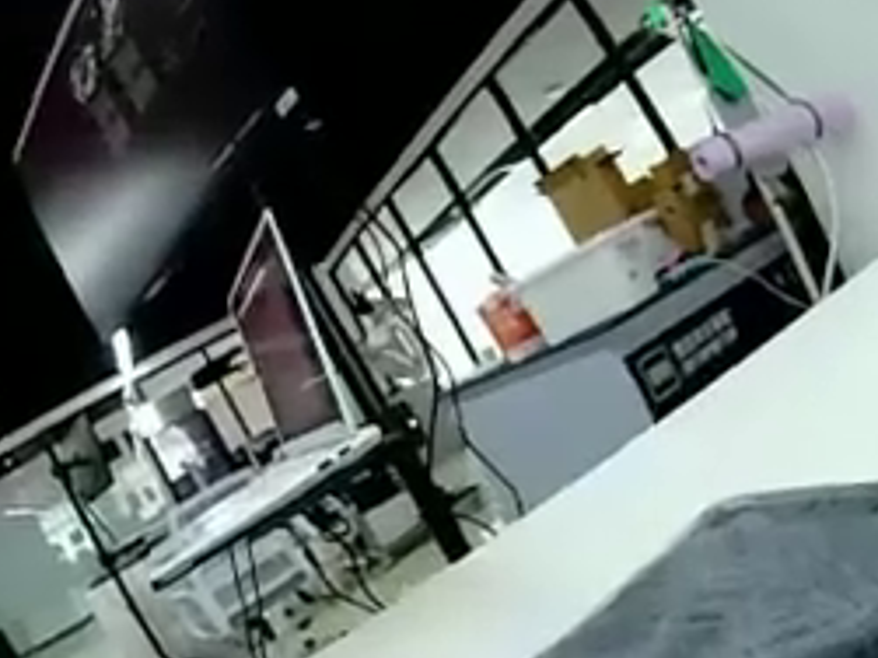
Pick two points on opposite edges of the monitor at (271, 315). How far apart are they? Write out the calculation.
Actual size ~ 23.2 cm
Edges: (246, 253), (318, 427)
Size in the image = sqrt((318 - 246)**2 + (427 - 253)**2) = 188 px
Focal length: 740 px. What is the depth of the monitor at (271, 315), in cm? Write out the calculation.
Depth = focal length * actual size / size in the image = 740 * 23.2 / 188 = 91.3 cm
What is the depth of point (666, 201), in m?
2.631
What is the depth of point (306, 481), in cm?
73.3
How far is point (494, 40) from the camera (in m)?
4.097
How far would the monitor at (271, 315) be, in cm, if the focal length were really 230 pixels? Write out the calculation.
Depth = focal length * actual size / size in the image = 230 * 23.2 / 188 = 28.4 cm
